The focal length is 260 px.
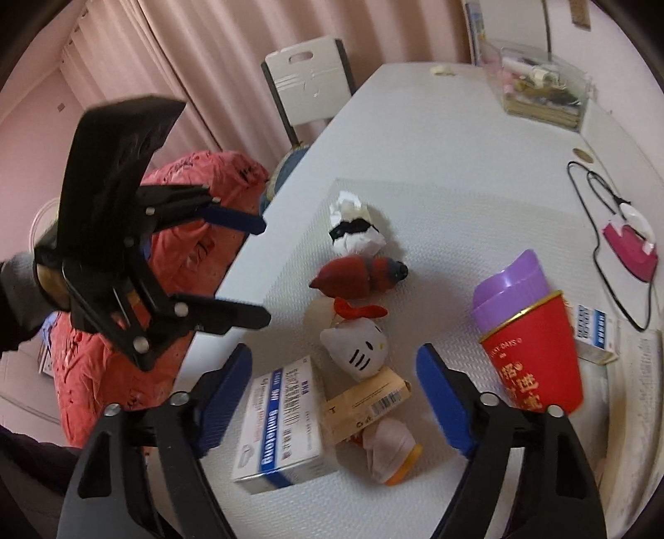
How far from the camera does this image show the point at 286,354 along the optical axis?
0.228 meters

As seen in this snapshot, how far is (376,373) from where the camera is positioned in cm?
16.9

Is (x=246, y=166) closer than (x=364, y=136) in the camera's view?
No

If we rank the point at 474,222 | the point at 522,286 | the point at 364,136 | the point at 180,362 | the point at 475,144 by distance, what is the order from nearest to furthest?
the point at 522,286 → the point at 474,222 → the point at 475,144 → the point at 364,136 → the point at 180,362

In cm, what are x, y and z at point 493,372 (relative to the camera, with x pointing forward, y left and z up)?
(16.1, -12.8, -7.2)

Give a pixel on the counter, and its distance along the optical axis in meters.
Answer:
[415, 123], 0.388 meters

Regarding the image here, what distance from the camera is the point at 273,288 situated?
0.274 meters

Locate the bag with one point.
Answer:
(182, 265)

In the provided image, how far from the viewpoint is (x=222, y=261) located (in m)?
1.233

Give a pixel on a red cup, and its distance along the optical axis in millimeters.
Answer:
(535, 352), 112 millimeters

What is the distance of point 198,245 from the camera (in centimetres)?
106.9

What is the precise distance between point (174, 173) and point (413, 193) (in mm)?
1352

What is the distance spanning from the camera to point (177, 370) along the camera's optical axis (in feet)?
3.431

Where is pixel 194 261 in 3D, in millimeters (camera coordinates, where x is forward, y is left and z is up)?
(1065, 629, 93)

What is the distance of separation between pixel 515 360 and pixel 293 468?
142 millimetres

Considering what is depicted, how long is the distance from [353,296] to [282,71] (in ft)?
3.605

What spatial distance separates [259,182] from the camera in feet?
4.314

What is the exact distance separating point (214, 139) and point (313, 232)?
1568 mm

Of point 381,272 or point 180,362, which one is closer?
point 381,272

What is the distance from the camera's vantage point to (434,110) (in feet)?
1.335

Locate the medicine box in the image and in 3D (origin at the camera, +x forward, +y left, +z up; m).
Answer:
[281, 427], at (0.131, 0.028, -0.086)
